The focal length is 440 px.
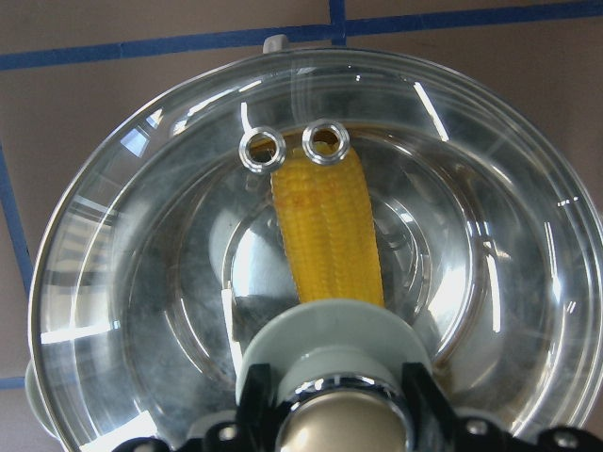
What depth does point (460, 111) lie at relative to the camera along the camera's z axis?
17.9cm

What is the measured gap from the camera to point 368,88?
6.82 inches

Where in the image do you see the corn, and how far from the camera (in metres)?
(331,235), 0.223 metres

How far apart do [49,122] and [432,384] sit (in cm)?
29.0

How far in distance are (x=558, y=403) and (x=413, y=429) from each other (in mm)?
119

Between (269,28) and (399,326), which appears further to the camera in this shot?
(269,28)

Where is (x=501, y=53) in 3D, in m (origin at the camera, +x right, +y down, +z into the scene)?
(0.131, -0.114, 0.292)

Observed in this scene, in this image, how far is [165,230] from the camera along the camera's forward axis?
20.2 cm

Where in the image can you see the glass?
[141, 282]

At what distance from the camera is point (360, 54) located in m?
0.168

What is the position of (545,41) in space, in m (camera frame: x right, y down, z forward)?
(0.159, -0.122, 0.290)

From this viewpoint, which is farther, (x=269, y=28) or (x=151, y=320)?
(x=269, y=28)

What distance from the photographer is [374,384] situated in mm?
131

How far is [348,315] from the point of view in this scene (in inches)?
5.72

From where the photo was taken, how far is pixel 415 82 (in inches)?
6.78

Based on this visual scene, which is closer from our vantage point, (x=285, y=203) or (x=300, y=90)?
(x=300, y=90)

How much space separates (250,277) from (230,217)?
4.4 cm

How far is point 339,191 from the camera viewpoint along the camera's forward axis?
21.9 centimetres
